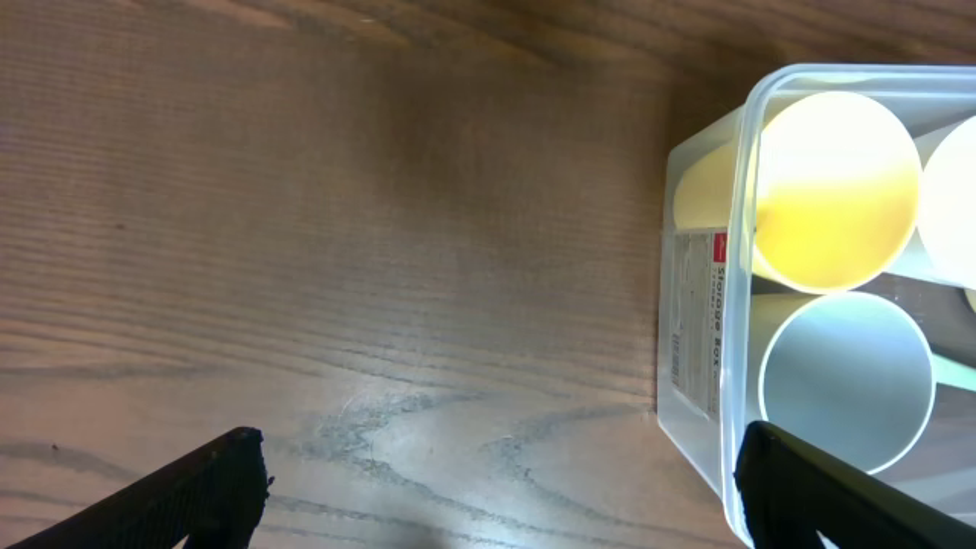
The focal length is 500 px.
**Question:** What's the distance from my viewpoint to the label near (696, 287) in millimeters?
**Answer:** roughly 225mm

**Question:** Is the label near (696, 287) located at the right of the gripper, in this picture? Yes or no?
**Answer:** yes

**Question:** What is the container near (926, 93)'s position relative to the fingertips, in the tool frame in millimeters?
**Answer:** 169mm right; 52mm up; 132mm forward

**Question:** how far in front of the tool tip is the yellow cup near (839, 173), along the approach
[millimeters]
**Answer:** roughly 145mm

